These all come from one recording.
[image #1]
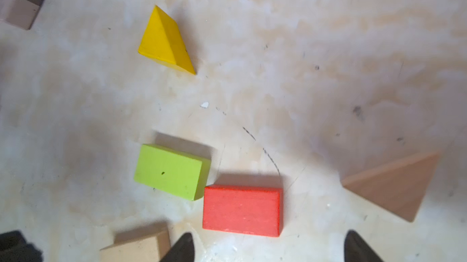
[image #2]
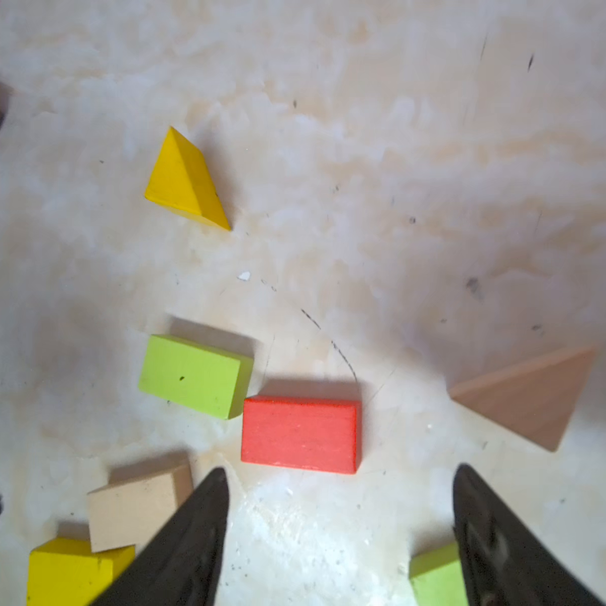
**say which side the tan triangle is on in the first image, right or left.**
right

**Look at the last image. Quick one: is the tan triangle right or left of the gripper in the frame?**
right

